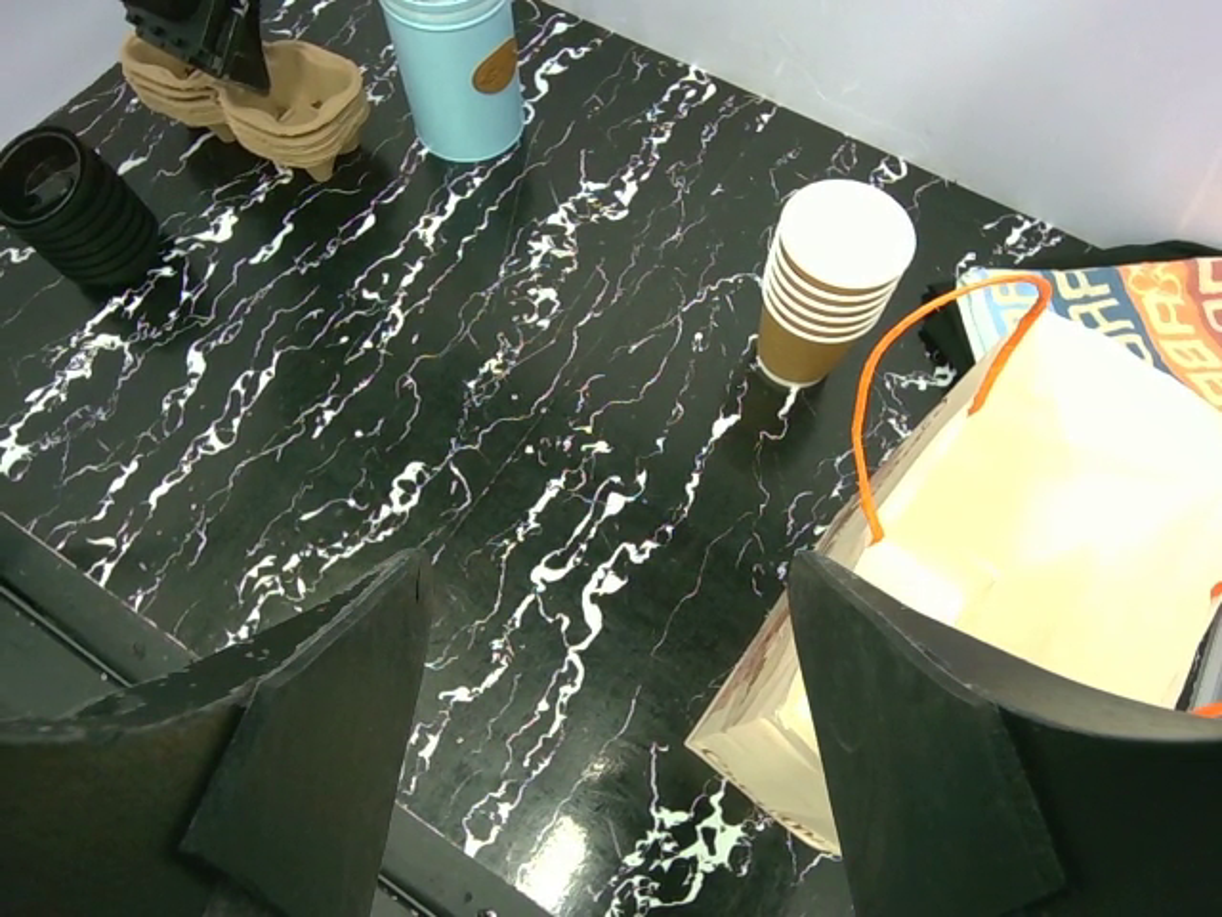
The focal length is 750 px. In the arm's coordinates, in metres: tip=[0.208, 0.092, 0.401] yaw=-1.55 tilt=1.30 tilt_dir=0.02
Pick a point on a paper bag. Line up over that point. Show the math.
Paper bag: at (1075, 501)
Going straight down, the gripper lands at: (607, 737)
Offset right in the image ≈ 0.191 m
Offset up in the image ≈ 0.068 m
Image right, in the arm's axes = (cos(yaw), sin(yaw)) = (cos(-1.55), sin(-1.55)) = (0.021, -1.000)
Image up, in the arm's axes = (-sin(yaw), cos(yaw)) = (1.000, 0.021)
Move = offset right × image right + offset up × image up = 0.191 × (0.021, -1.000) + 0.068 × (1.000, 0.021) = (0.072, -0.190) m
New position = tip + move = (0.208, 0.092) + (0.072, -0.190) = (0.280, -0.098) m
Distance to move = √(0.072² + (-0.190)²) = 0.203 m
Lined up already (within 0.02 m)? 0.203 ≥ 0.02, so no
